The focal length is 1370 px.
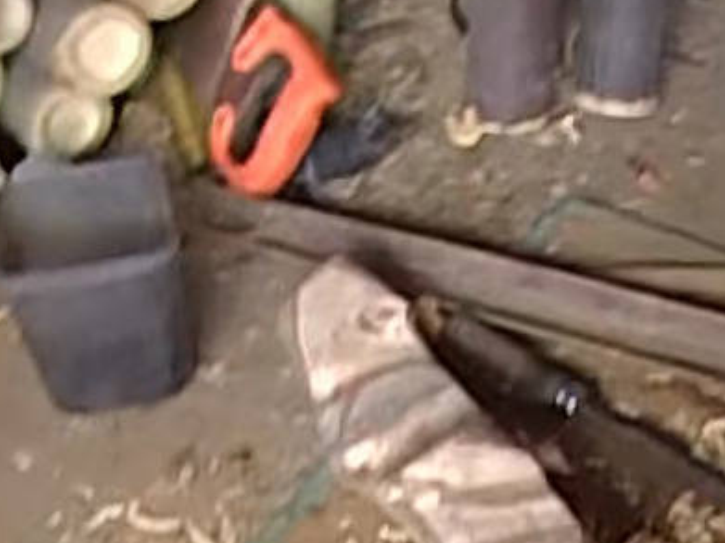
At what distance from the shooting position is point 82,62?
105.0 centimetres

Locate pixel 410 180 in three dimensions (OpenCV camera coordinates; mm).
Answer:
(37, -68, 1026)

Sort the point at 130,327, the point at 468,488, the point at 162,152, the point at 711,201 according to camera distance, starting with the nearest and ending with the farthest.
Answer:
the point at 468,488 → the point at 130,327 → the point at 711,201 → the point at 162,152

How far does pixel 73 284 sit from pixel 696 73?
53.8cm

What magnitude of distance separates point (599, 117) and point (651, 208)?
0.323 feet

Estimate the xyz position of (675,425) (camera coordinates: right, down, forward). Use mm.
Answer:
(185, 91, 802)

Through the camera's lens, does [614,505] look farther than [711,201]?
No

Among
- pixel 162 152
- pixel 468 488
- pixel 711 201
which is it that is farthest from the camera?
pixel 162 152

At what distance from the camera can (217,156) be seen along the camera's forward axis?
1.039 m

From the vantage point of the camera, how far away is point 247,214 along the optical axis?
0.994 meters

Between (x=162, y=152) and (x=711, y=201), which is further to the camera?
(x=162, y=152)

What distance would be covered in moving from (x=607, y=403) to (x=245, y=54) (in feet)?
1.297

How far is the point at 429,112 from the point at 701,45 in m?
0.237

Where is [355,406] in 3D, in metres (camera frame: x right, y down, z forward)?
(-0.003, 0.077, 0.790)

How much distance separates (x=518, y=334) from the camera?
2.848 ft

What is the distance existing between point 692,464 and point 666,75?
0.405 metres

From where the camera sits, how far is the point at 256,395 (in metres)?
0.884

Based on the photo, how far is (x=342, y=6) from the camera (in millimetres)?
1238

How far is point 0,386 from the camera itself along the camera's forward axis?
92.6 cm

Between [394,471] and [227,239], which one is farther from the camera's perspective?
[227,239]

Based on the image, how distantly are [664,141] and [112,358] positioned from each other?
43.5cm

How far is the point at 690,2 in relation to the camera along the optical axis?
3.812ft

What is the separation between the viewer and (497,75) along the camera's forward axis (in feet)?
3.442
